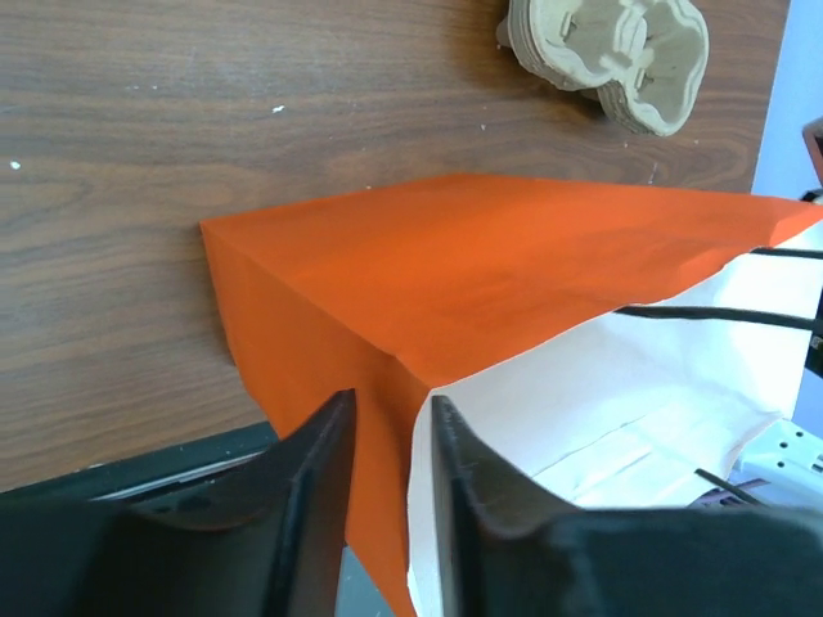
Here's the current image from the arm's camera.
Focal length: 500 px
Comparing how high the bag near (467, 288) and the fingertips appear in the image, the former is higher.
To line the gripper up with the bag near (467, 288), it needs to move 2.5 centimetres to the right.
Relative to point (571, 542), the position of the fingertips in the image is higher.
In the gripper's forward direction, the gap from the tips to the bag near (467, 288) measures 4.4 centimetres.
